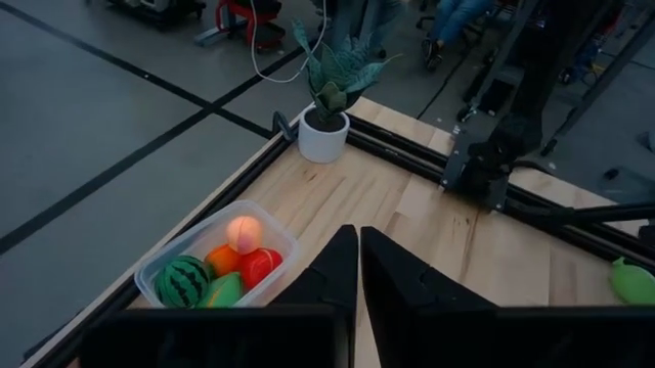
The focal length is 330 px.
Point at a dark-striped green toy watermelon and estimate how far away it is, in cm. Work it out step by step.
Pixel: (182, 277)
Opposite edges: (165, 266), (199, 300)
Size in pixels = sqrt((199 - 165)^2 + (300 - 266)^2) = 48 px
True size: about 5.5 cm
Depth = focal length * true size / size in pixels = 330 * 5.5 / 48 = 37.8 cm
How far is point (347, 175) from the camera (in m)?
0.65
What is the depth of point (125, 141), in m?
1.83
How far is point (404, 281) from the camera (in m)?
0.07
